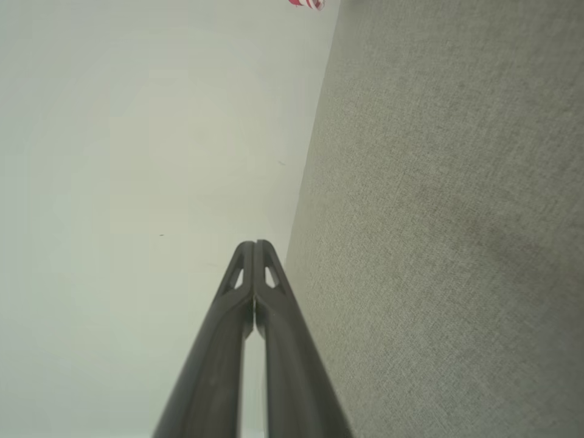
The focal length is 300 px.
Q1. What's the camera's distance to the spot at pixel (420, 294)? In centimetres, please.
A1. roughly 18.5cm

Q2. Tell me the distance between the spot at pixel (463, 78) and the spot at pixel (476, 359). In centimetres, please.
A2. roughly 14.9cm

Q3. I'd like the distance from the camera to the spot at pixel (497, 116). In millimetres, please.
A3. roughly 153mm

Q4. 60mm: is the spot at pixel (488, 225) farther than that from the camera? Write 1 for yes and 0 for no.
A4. 1

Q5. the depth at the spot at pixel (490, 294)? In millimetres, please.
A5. roughly 143mm

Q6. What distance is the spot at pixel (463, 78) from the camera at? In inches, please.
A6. roughly 6.9in

